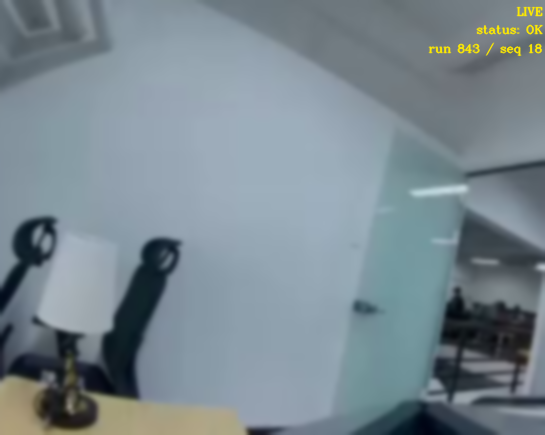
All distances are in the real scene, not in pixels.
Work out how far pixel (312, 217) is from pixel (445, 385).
2.51 meters
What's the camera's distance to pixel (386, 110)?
2.25 meters
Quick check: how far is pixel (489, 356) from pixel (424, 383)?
1.71 meters
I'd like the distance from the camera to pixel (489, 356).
3.03 meters
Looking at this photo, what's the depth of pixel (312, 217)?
2.04 meters
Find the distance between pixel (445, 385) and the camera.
2.80 meters
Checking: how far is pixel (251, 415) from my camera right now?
1.83 meters
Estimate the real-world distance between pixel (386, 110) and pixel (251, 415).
2.29 meters
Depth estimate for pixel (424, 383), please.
2.15 meters
